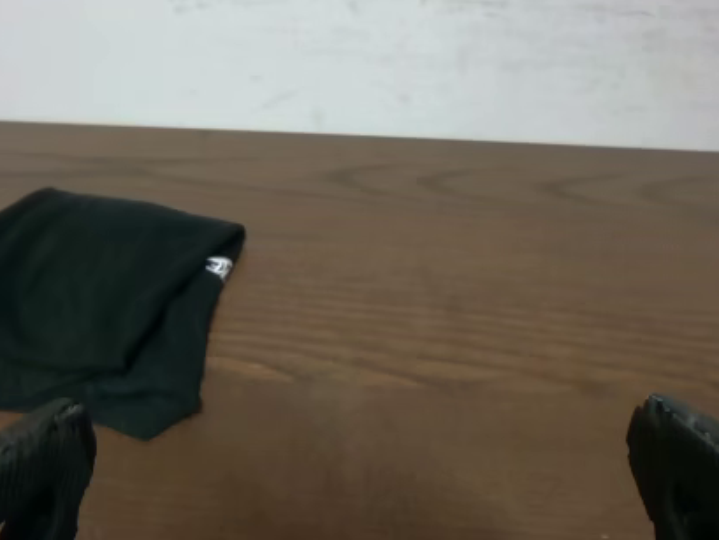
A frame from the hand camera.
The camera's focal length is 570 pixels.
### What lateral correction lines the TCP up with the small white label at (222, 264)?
I'd say 98 mm left.

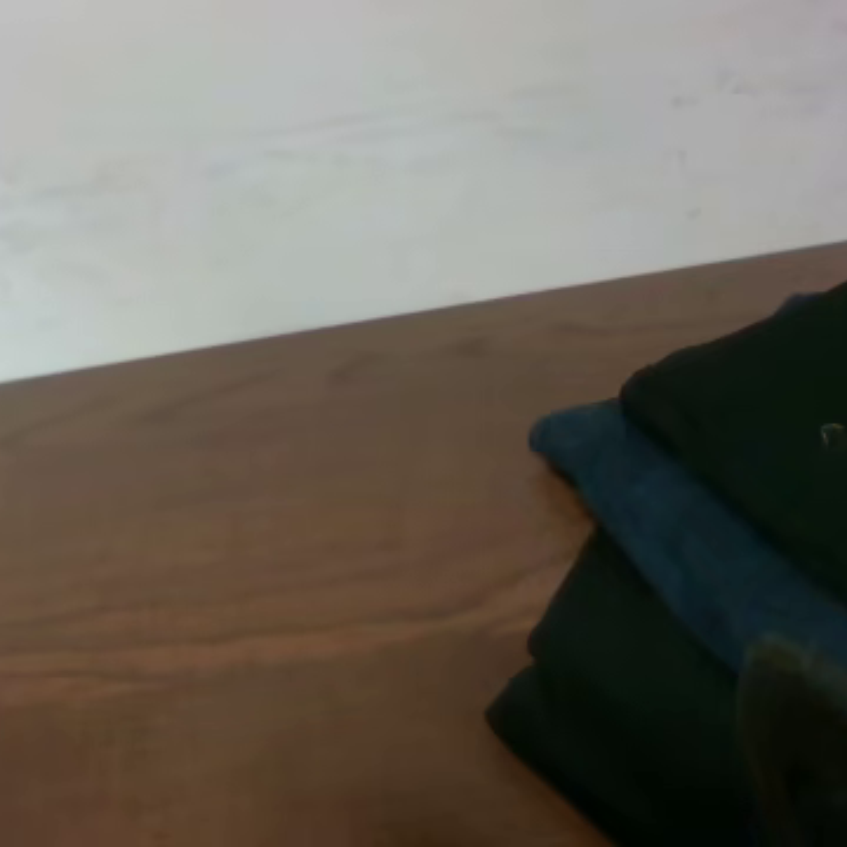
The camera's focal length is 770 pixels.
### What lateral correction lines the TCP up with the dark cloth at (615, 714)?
I'd say 89 mm right.

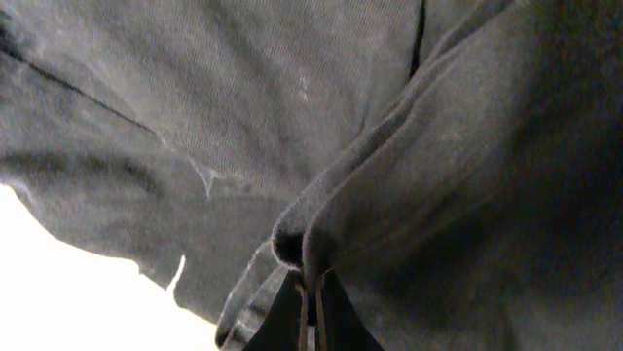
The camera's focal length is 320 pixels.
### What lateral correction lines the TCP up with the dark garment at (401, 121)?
I'd say 27 mm right.

